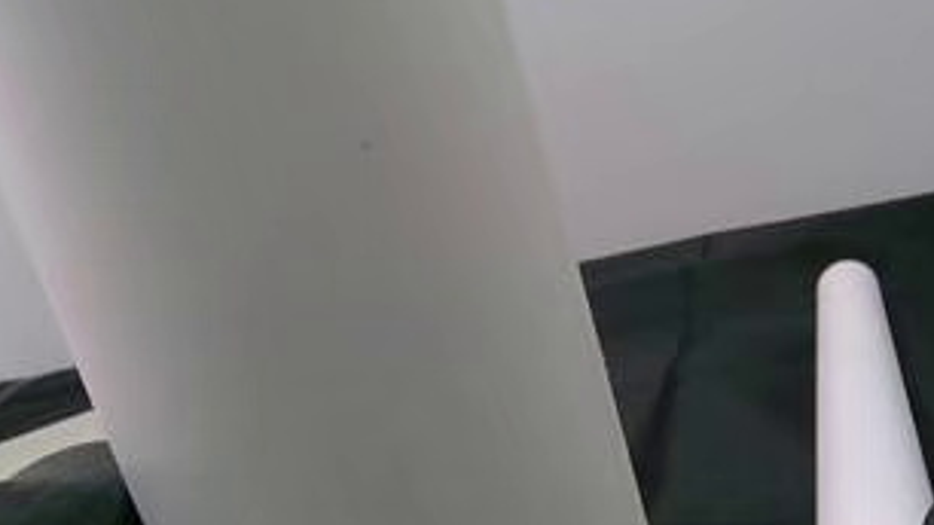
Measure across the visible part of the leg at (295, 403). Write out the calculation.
True span ≈ 3.2 cm
Endpoints: (123, 467), (584, 298)
Span in pixels = √((584 − 123)² + (467 − 298)²) = 491 px
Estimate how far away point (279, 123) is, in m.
0.067
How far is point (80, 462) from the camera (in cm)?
8.5
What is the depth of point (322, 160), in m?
0.068
